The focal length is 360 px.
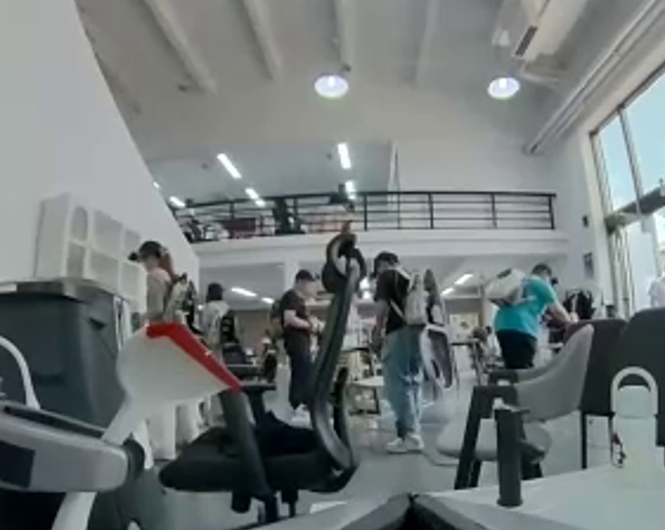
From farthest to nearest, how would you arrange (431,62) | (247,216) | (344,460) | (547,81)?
1. (247,216)
2. (431,62)
3. (547,81)
4. (344,460)

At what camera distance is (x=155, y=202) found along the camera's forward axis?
3920mm

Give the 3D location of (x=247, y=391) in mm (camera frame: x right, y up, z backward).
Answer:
(-359, -500, -1414)

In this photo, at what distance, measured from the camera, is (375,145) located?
6.01 m

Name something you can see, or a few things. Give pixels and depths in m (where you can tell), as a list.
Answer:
- red blade (185, 363)
- basin (654, 521): 0.300 m

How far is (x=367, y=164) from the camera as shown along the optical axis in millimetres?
6097

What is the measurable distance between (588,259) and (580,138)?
77.24 inches

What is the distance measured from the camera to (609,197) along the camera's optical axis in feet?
14.37

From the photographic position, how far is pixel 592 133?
15.320 ft

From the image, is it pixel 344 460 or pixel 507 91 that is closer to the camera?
pixel 344 460

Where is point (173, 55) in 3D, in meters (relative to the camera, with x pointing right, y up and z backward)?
(-2.647, 3.393, -5.551)

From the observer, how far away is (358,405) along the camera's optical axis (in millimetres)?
3423

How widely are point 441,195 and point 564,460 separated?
4825 mm

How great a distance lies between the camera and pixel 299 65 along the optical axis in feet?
19.12

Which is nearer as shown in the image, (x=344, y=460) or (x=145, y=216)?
(x=344, y=460)

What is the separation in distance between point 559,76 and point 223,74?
530.1 centimetres

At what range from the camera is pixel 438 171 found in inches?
231.29

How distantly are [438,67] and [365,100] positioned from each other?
130.9 centimetres
